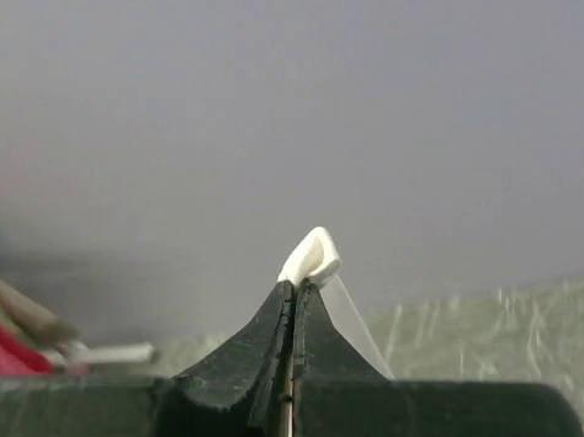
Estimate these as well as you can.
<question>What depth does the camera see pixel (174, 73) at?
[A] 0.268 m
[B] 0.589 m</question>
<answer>[B]</answer>
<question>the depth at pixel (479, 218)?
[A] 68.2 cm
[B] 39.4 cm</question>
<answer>[A]</answer>
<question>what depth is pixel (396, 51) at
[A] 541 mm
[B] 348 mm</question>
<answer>[A]</answer>
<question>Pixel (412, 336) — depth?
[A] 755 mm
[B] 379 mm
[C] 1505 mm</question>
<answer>[A]</answer>
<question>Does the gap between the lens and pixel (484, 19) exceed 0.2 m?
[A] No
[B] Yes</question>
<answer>[B]</answer>
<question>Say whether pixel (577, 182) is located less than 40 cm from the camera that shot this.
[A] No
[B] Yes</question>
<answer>[A]</answer>
